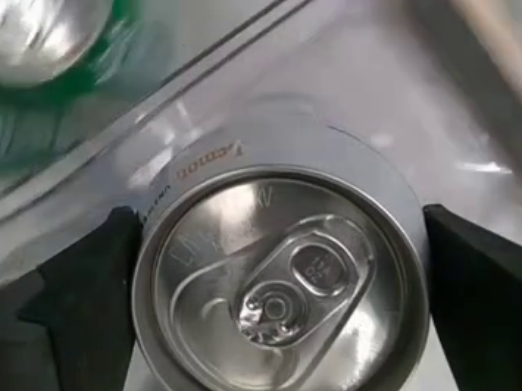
<question>Is the silver-grey cylindrical metal soda can at (277, 281) positioned less than 3 centimetres from the arm's fingertips? (Y/N)</question>
<answer>Y</answer>
